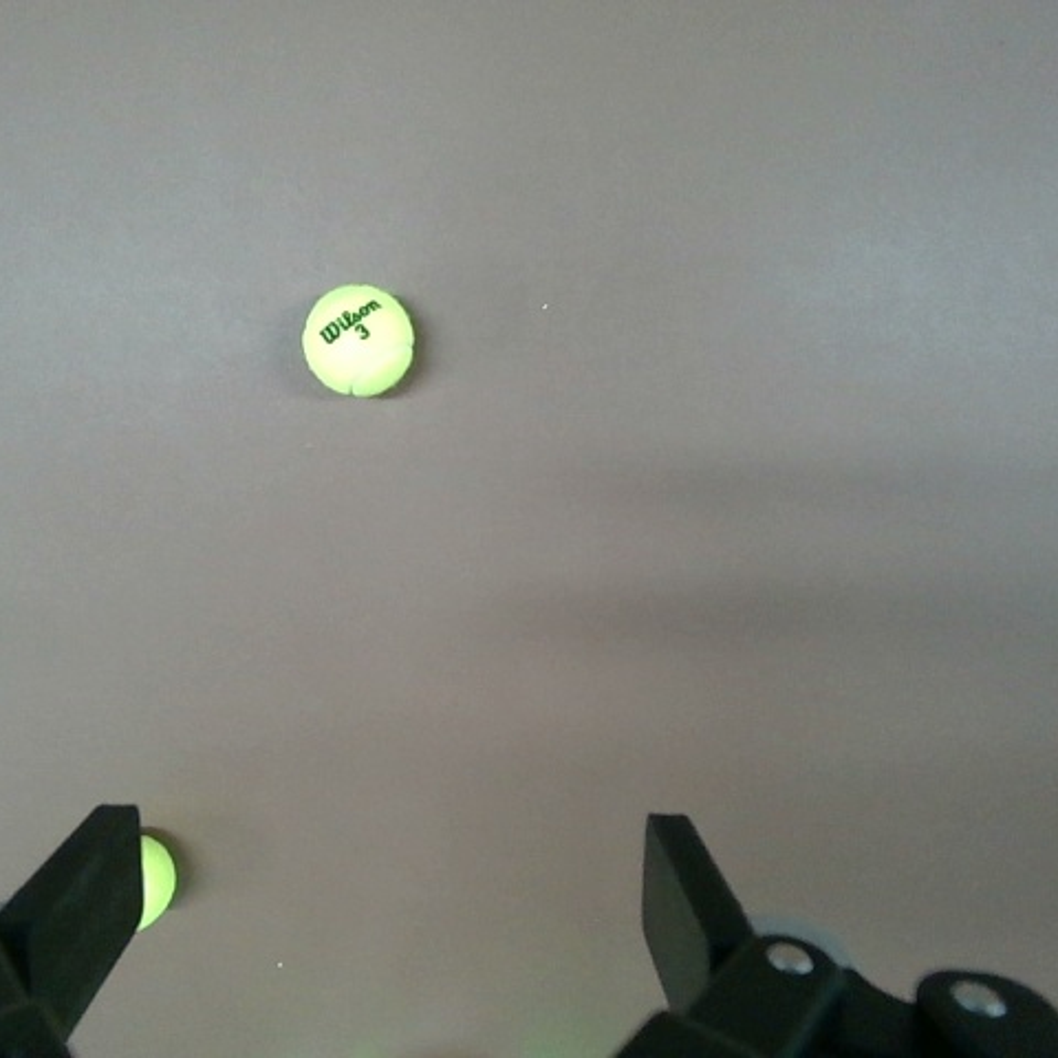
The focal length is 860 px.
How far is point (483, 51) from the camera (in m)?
0.54
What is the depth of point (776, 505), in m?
0.58
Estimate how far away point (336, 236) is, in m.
0.56
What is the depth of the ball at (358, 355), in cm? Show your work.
Actual span ≈ 6.6 cm
Edges: (358, 285), (358, 395)
Apparent span = 395 − 285 = 110 px
Distance from the camera = focal length × actual span ÷ apparent span = 860 × 6.6 ÷ 110 = 51.6 cm
